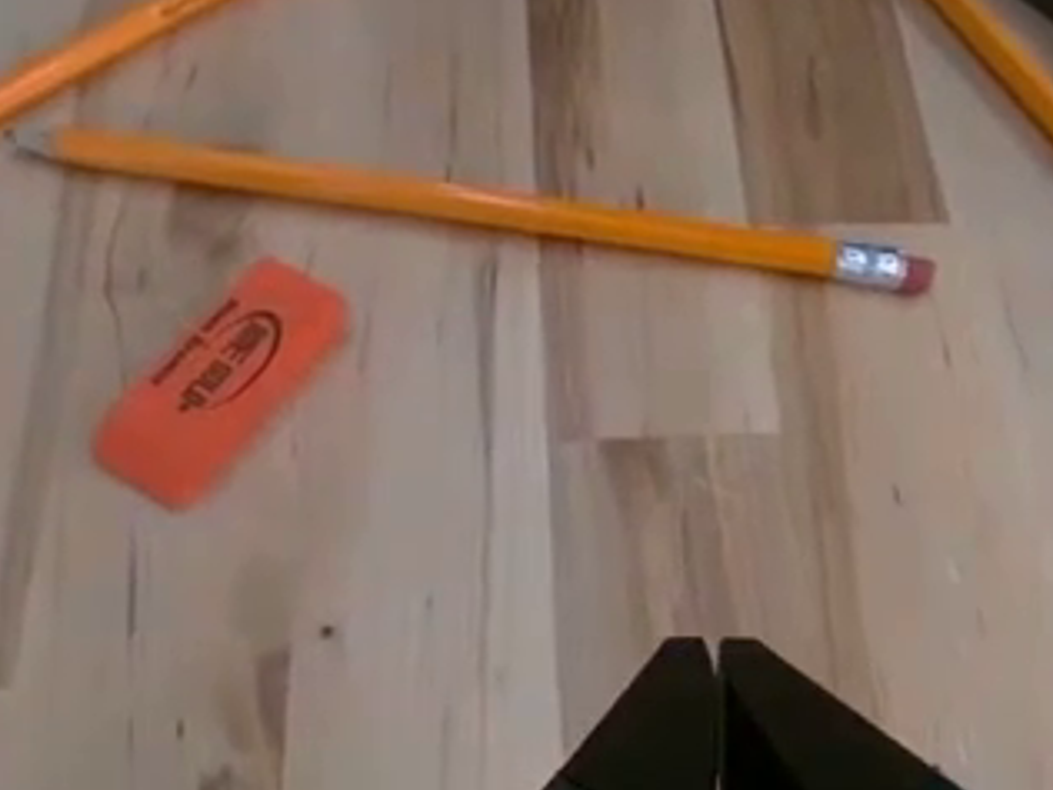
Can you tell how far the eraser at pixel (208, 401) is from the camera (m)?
around 0.191 m
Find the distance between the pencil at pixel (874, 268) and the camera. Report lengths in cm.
around 21.4 cm
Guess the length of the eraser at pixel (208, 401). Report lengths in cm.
around 4.9 cm
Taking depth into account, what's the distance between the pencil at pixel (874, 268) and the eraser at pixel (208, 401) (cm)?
around 12.8 cm
